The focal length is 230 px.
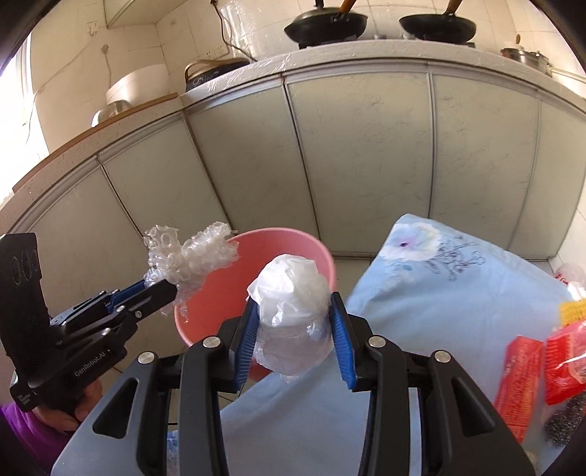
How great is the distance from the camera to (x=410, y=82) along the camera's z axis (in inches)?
16.07

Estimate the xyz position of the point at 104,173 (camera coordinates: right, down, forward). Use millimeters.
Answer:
(-488, -177, 411)

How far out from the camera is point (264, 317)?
0.102 metres

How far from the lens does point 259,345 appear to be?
11.2 centimetres

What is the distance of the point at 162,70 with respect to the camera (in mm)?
648

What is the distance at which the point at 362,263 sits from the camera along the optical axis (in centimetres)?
86.3

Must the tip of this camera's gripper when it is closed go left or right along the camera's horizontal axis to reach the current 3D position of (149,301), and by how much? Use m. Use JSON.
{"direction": "left", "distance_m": 0.103}

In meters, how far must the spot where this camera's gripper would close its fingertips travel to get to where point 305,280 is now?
0.032

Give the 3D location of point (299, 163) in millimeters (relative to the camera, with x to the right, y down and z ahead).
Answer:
(18, -245, 676)

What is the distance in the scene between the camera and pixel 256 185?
0.781 m

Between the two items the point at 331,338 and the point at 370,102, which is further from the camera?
the point at 370,102

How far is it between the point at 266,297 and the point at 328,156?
2.000 feet

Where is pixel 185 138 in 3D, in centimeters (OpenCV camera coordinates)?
(-37.9, -36.2, 66.7)

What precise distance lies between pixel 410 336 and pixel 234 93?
72.6cm

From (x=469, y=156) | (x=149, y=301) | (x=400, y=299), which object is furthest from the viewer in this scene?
(x=469, y=156)

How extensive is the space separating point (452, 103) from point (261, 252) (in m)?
0.606

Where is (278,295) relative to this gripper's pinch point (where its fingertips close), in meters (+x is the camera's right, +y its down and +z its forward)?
(-0.008, -0.012, -0.028)

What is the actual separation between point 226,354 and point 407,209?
723mm

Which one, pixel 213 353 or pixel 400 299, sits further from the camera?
pixel 400 299

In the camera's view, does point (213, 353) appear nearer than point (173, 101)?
Yes

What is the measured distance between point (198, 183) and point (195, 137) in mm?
176

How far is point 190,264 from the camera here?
0.147 metres

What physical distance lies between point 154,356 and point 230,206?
0.867 metres

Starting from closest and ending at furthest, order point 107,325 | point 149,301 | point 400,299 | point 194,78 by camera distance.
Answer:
point 107,325 → point 149,301 → point 400,299 → point 194,78

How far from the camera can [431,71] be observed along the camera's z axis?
0.365 meters

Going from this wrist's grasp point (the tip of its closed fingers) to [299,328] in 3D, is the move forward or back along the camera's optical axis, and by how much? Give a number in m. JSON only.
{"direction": "back", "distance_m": 0.029}

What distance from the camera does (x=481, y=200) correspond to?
21.04 inches
